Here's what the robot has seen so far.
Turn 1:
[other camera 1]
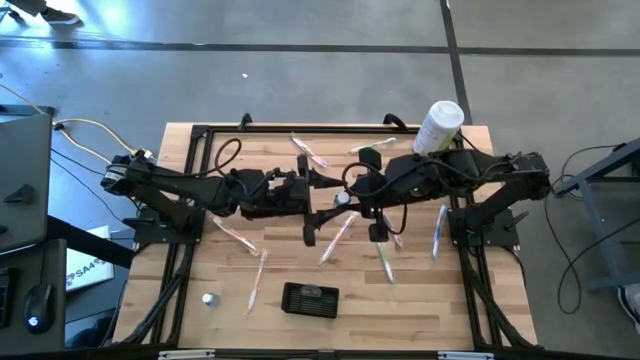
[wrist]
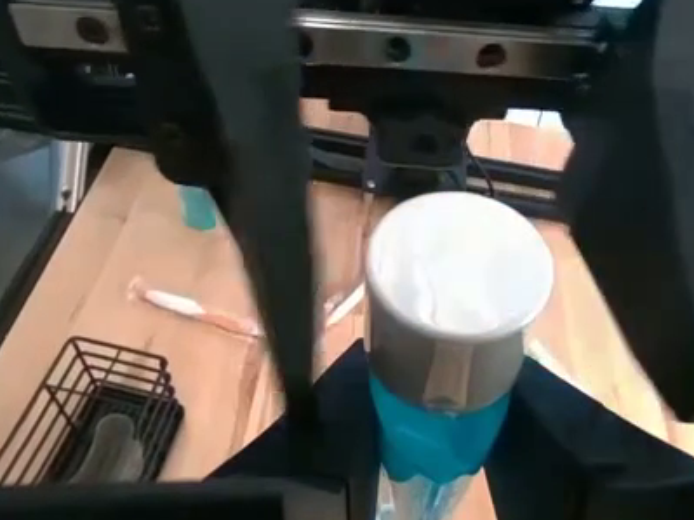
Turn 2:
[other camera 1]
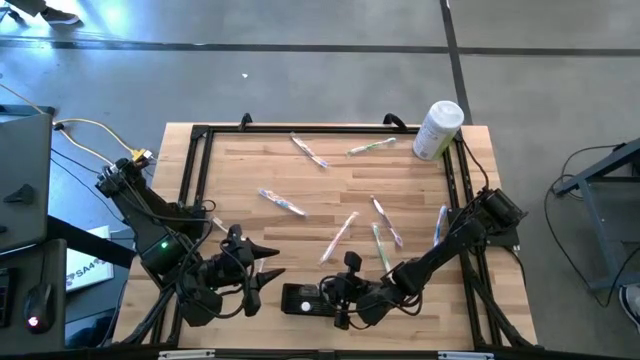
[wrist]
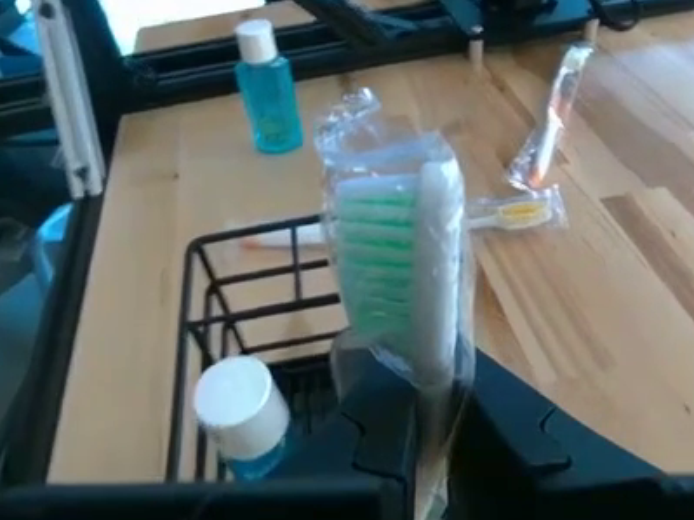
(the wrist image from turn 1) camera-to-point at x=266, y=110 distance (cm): 8.1
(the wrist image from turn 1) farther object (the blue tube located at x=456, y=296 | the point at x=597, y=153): point at x=597, y=153
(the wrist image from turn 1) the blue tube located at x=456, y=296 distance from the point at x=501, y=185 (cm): 68.0
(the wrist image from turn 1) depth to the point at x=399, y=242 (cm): 6.5
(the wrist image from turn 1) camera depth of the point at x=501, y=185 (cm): 70.7
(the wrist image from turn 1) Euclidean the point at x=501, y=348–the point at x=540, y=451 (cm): 1.7
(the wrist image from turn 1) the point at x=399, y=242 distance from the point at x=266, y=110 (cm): 3.1
